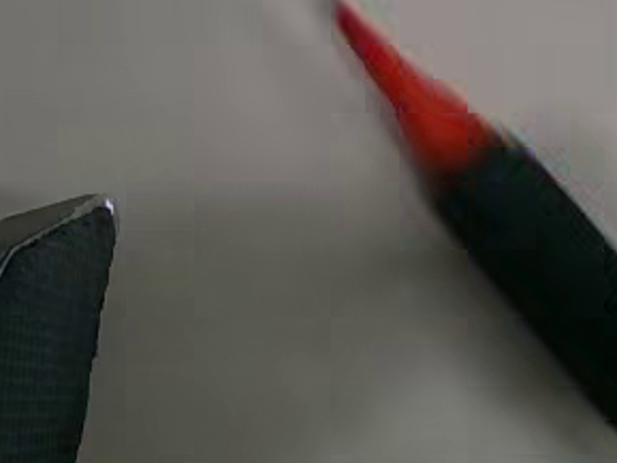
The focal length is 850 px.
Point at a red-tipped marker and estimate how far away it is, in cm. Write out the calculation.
Pixel: (447, 137)
Opposite edges: (343, 37), (470, 164)
Size in the image = sqrt((470 - 343)^2 + (164 - 37)^2) = 180 px
Physical size ≈ 2.7 cm
Distance from the camera = focal length * physical size / size in the image = 850 * 2.7 / 180 = 12.8 cm
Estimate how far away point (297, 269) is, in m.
0.11
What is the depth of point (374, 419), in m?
0.11
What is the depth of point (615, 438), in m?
0.11
